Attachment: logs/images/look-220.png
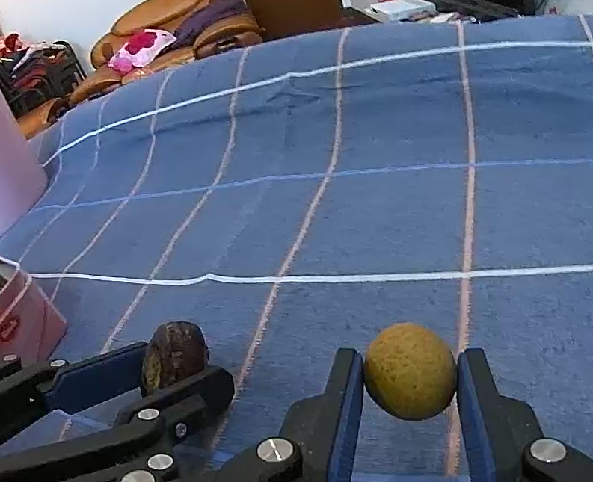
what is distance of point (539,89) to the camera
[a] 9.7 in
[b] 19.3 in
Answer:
[a] 9.7 in
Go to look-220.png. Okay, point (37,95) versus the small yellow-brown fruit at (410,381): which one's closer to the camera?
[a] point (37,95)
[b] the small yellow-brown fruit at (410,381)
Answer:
[b] the small yellow-brown fruit at (410,381)
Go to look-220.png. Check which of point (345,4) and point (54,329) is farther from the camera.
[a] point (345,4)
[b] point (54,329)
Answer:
[a] point (345,4)
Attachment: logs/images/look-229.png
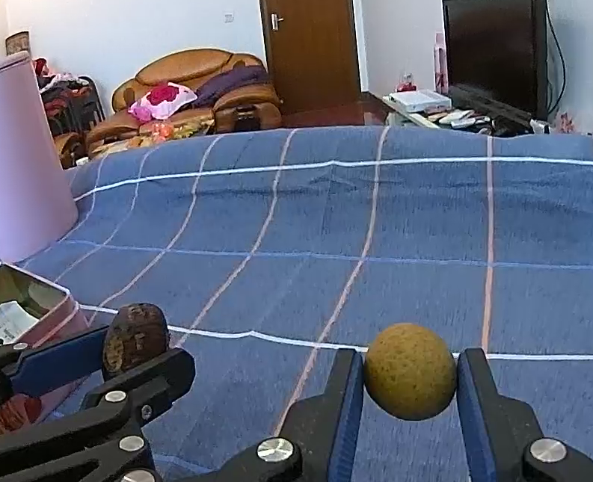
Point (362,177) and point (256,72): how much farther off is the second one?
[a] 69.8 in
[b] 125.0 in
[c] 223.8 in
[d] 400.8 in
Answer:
[b] 125.0 in
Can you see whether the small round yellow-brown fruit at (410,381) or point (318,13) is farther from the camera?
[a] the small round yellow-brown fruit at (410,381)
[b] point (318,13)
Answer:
[b] point (318,13)
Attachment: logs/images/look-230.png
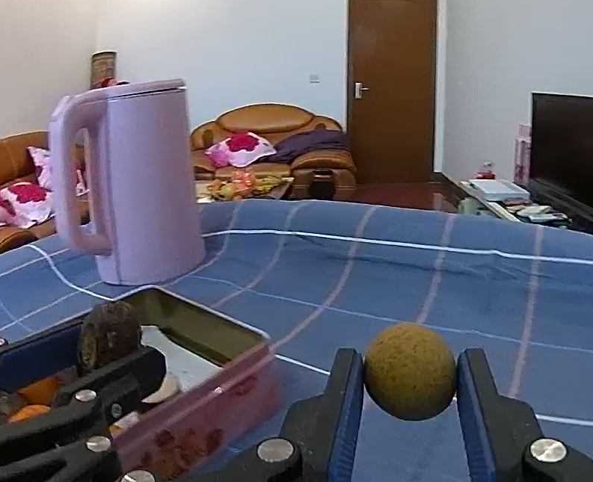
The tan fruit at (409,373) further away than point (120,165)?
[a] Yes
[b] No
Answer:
[b] No
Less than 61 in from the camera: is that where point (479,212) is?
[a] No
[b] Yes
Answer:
[a] No
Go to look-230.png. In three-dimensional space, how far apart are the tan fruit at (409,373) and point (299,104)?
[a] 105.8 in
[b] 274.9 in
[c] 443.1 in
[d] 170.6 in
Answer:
[d] 170.6 in
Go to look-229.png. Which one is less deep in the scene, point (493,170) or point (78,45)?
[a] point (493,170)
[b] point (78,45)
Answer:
[a] point (493,170)
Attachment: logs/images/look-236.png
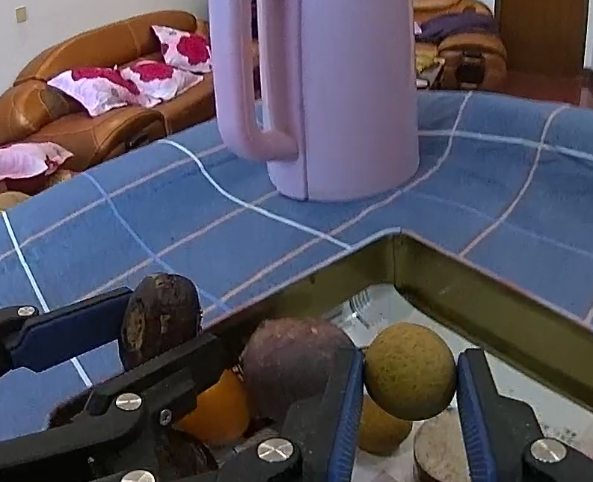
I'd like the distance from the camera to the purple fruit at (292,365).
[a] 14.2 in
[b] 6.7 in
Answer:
[b] 6.7 in
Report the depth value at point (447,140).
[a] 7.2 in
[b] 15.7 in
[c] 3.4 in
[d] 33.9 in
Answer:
[b] 15.7 in
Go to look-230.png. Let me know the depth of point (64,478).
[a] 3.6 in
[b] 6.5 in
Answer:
[a] 3.6 in
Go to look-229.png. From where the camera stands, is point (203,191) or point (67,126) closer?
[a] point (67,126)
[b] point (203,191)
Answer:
[b] point (203,191)
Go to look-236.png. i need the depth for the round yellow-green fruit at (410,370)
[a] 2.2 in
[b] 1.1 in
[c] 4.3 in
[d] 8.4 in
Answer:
[c] 4.3 in
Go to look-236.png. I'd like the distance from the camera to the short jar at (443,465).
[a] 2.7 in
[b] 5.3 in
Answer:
[b] 5.3 in
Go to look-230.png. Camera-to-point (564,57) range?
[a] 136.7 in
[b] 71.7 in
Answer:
[b] 71.7 in
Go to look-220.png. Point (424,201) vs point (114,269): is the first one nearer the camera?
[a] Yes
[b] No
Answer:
[a] Yes
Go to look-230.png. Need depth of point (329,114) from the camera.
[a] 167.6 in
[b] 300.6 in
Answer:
[a] 167.6 in
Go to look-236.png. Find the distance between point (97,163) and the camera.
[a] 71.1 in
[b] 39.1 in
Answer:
[a] 71.1 in
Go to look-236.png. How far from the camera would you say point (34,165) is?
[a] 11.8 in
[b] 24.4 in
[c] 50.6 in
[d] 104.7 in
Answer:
[c] 50.6 in
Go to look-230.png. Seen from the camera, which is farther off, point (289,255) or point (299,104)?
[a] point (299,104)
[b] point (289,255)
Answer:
[a] point (299,104)
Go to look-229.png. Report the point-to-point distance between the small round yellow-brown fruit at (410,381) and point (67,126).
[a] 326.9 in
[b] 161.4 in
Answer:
[b] 161.4 in
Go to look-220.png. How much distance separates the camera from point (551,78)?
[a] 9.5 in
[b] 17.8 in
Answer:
[a] 9.5 in
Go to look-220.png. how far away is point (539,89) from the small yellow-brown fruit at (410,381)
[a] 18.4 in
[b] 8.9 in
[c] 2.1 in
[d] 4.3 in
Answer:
[b] 8.9 in
